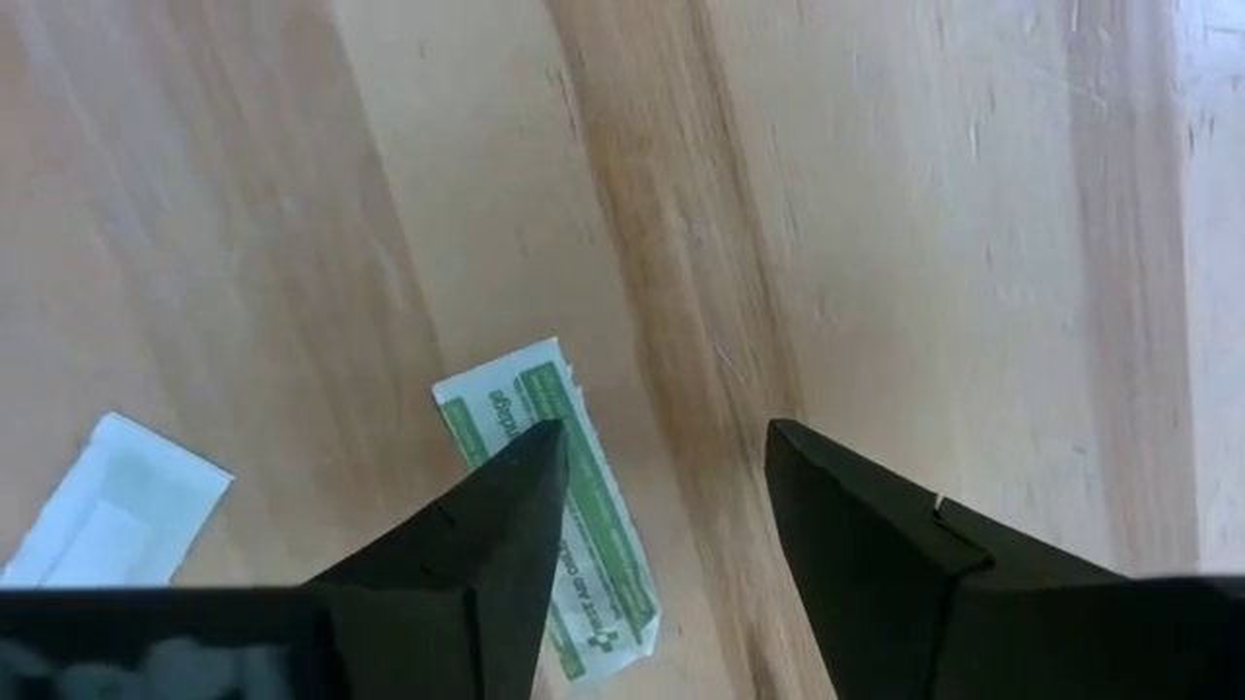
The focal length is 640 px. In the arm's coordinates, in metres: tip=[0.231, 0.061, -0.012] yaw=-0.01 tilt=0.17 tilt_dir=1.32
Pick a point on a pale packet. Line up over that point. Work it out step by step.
Pale packet: pixel (107, 498)
Going straight down, the gripper lands at: (680, 457)
Gap right in the image ≈ -0.093 m
Gap up in the image ≈ -0.004 m
Image right, in the arm's axes = (cos(yaw), sin(yaw)) = (cos(-0.01), sin(-0.01)) = (1.000, -0.010)
Image up, in the arm's axes = (-sin(yaw), cos(yaw)) = (0.010, 1.000)
Move = gap right × image right + gap up × image up = -0.093 × (1.000, -0.010) + (-0.004) × (0.010, 1.000) = (-0.093, -0.003) m
New position = tip + move = (0.231, 0.061) + (-0.093, -0.003) = (0.138, 0.058) m
Distance to move = √((-0.093)² + (-0.003)²) = 0.093 m
Lined up before moving (within 0.02 m)? 0.093 ≥ 0.02, so no
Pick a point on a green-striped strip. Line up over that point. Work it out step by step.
Green-striped strip: pixel (600, 531)
Going straight down, the gripper lands at: (680, 457)
Gap right in the image ≈ -0.014 m
Gap up in the image ≈ -0.013 m
Image right, in the arm's axes = (cos(yaw), sin(yaw)) = (cos(-0.01), sin(-0.01)) = (1.000, -0.010)
Image up, in the arm's axes = (-sin(yaw), cos(yaw)) = (0.010, 1.000)
Move = gap right × image right + gap up × image up = -0.014 × (1.000, -0.010) + (-0.013) × (0.010, 1.000) = (-0.014, -0.013) m
New position = tip + move = (0.231, 0.061) + (-0.014, -0.013) = (0.217, 0.048) m
Distance to move = √((-0.014)² + (-0.013)²) = 0.019 m
Lined up before moving (within 0.02 m)? 0.019 < 0.02, so yes
